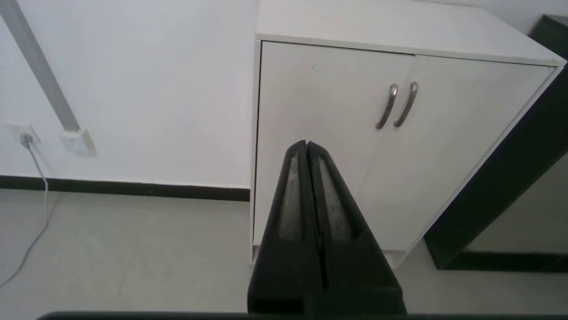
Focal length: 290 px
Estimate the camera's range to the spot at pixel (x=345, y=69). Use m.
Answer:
0.357 m.
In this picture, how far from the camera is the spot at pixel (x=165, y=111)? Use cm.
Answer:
65.5 cm.
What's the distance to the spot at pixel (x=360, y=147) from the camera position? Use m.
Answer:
0.450 m.
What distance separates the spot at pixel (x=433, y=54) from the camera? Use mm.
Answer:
351 mm.
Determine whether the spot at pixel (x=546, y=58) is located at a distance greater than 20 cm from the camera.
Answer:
Yes.
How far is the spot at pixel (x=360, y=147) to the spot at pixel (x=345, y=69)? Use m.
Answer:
0.136 m.
